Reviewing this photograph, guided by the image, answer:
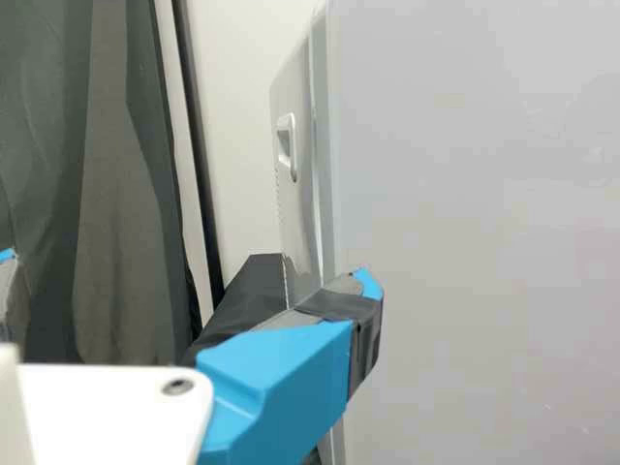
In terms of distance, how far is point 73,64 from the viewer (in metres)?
0.90

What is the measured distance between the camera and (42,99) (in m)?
0.88

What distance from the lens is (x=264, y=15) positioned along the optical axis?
1.08 m

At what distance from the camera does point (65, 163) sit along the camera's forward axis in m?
0.90

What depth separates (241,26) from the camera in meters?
1.11

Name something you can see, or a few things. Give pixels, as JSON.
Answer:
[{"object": "white appliance", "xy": [466, 194]}]

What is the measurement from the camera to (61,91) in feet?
2.91
